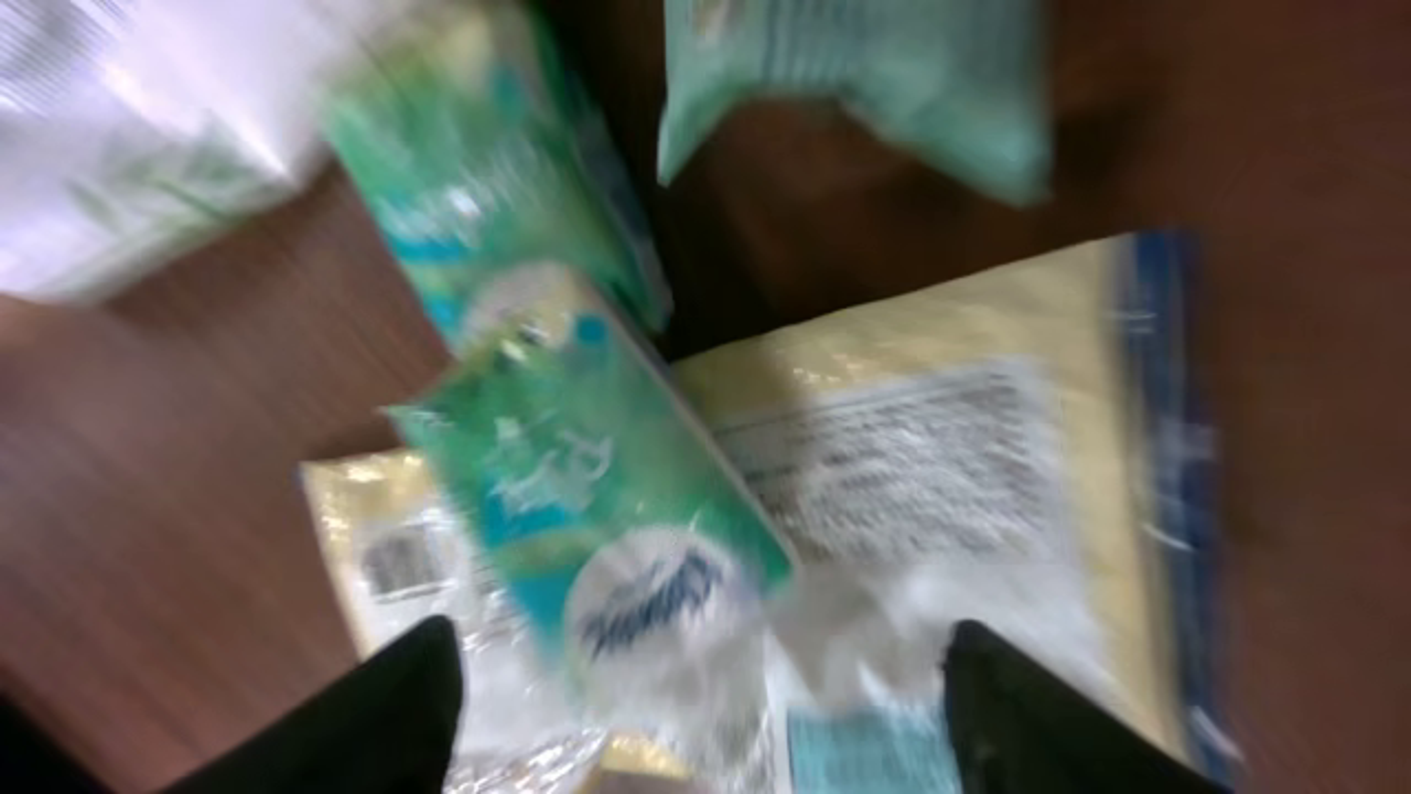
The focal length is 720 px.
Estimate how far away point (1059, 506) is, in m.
0.132
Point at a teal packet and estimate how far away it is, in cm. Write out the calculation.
Location: (464, 120)
Opposite edges: (395, 254), (607, 135)
Size in the image = √((607 - 395)² + (254 - 135)²) = 243 px
True size ≈ 5.2 cm
Depth = focal length × true size / size in the image = 720 × 5.2 / 243 = 15.4 cm
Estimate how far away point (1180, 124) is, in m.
0.145
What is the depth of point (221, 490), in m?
0.227
